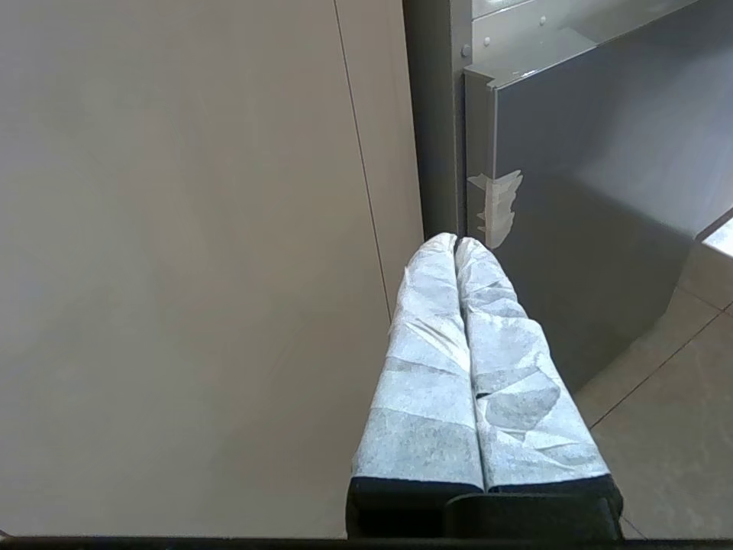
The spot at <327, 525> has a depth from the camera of ninety-five centimetres.
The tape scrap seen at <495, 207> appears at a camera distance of fifty-six centimetres.
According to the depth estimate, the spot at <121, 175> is forty-one centimetres from the camera.
